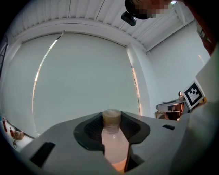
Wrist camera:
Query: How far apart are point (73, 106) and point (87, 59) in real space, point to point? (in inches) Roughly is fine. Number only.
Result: 27
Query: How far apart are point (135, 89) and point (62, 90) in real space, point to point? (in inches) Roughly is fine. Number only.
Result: 48
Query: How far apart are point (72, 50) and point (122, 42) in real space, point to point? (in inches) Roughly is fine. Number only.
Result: 54
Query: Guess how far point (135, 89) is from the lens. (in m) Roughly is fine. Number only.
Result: 1.02
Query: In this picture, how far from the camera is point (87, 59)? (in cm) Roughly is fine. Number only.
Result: 72
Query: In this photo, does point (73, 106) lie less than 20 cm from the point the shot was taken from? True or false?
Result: False
